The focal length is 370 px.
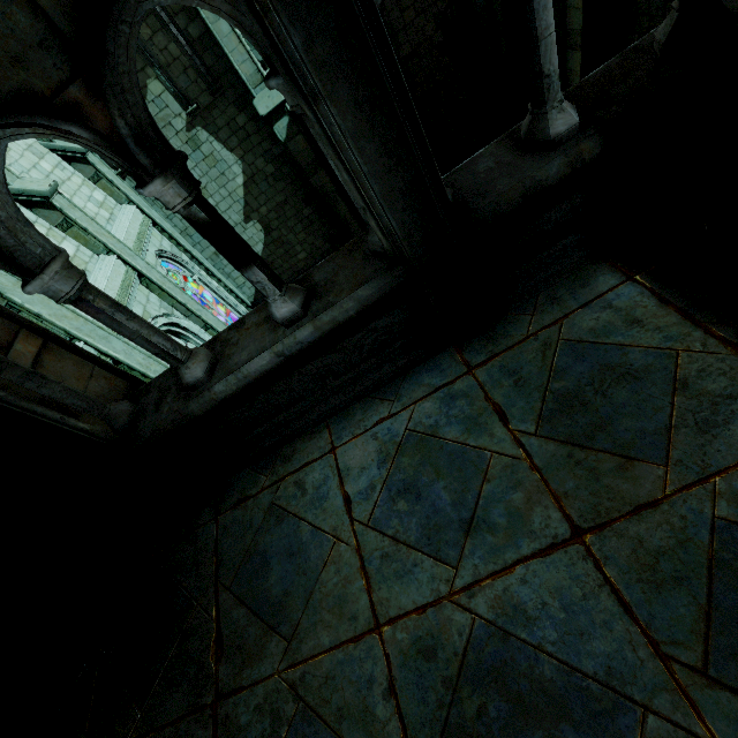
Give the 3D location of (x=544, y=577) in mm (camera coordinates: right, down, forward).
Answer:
(997, 1180, 2092)

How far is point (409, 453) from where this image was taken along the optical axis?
2.90 m

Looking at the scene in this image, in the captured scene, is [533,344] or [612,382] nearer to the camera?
[612,382]

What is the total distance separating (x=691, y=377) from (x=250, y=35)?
3071 mm

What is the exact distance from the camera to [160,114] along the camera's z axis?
10555mm

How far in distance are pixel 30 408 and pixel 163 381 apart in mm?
952

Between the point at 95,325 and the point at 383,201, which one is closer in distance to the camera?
the point at 383,201

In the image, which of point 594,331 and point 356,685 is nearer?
point 356,685

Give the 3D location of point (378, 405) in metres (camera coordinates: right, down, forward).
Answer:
(0.09, 0.32, 3.30)

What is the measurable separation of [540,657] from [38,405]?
3.60 metres

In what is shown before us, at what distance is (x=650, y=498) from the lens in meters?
2.04

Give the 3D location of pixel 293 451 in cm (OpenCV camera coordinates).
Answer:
(-72, 78, 350)

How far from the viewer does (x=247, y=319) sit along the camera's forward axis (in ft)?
10.7

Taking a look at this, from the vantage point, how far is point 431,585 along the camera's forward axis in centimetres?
235

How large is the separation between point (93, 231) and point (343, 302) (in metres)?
9.31

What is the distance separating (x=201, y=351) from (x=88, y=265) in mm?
7973

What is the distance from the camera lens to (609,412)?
237cm

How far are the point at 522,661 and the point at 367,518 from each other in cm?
125

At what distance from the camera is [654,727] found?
1631 millimetres

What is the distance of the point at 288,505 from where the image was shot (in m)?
3.20

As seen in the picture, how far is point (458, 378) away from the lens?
3043 millimetres

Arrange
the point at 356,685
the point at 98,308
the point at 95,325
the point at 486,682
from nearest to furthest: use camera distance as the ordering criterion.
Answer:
the point at 486,682 → the point at 356,685 → the point at 98,308 → the point at 95,325

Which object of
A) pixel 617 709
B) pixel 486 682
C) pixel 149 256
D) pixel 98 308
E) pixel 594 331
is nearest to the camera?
pixel 617 709
